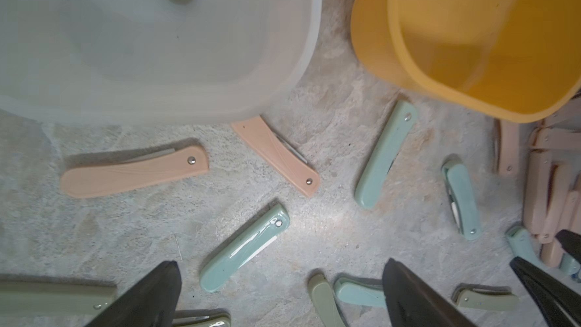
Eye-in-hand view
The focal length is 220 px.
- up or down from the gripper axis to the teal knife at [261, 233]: down
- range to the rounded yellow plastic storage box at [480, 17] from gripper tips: 0.25 m
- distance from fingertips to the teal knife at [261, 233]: 0.10 m
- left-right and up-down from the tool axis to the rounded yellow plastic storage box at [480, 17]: right 0.17 m, up 0.09 m
